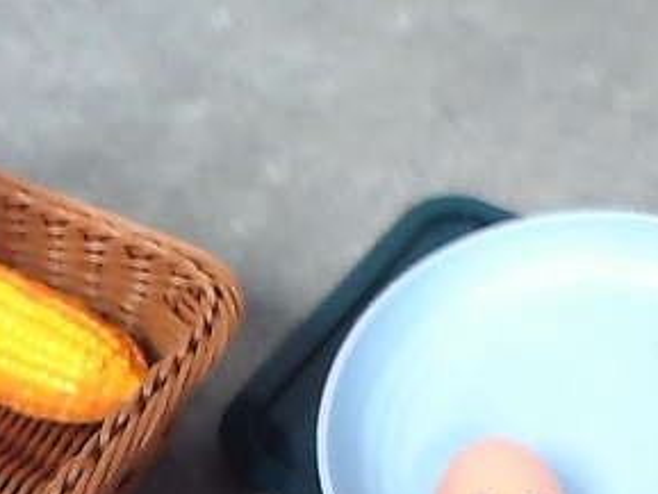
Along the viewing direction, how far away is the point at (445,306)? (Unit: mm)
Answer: 398 mm.
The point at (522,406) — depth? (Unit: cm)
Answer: 37.3 cm.
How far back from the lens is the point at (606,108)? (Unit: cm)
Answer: 49.9 cm.
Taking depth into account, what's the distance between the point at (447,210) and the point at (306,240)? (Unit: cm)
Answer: 6.4 cm.
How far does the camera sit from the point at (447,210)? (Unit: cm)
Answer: 45.6 cm.
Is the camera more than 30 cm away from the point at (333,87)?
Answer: Yes.
